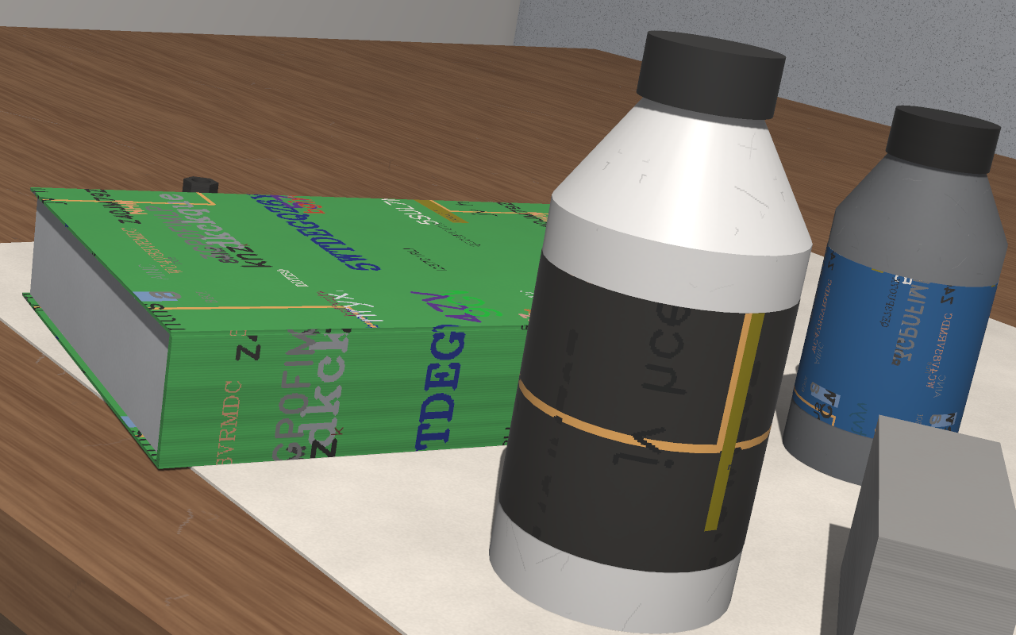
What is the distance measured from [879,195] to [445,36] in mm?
3648

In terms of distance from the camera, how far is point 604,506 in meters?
0.324

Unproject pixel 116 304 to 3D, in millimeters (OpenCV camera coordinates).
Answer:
(-105, -4, 405)

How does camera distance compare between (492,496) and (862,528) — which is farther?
(492,496)

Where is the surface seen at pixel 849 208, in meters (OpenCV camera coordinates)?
(0.099, -0.032, 0.438)

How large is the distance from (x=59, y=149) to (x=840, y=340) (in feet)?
1.307

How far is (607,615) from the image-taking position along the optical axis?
13.00 inches

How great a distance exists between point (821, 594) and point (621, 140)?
0.125m

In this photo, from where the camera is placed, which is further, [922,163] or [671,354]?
[922,163]

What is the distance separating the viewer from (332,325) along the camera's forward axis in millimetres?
388

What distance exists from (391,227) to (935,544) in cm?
24.6

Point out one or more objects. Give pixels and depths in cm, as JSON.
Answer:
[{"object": "nut", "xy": [200, 185], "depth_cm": 63.9}]

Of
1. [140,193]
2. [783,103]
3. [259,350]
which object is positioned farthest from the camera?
[783,103]

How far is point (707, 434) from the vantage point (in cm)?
32.0

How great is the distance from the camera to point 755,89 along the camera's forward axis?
1.028 feet

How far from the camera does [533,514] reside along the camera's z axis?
1.096ft

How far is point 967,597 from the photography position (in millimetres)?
295

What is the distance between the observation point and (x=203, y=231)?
1.492ft
